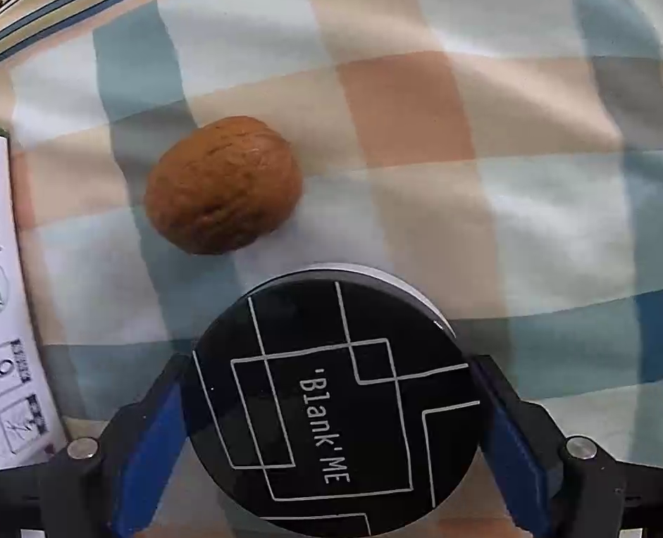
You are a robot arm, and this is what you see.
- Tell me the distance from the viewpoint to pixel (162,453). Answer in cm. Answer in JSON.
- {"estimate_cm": 8.4}
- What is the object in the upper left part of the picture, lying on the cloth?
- A brown, wrinkled, walnut-like object
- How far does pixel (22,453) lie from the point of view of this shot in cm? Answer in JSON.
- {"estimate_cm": 10.2}
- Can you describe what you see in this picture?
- A round black case with white lines on its lid sits between two gripper fingers, near a brown walnut-like object on a checked cloth, with part of a printed white item at the left edge.
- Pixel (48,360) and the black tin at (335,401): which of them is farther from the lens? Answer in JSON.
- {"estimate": "pixel (48,360)"}
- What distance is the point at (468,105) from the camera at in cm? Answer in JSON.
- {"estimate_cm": 9.1}
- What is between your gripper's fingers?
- A round black case with white lines
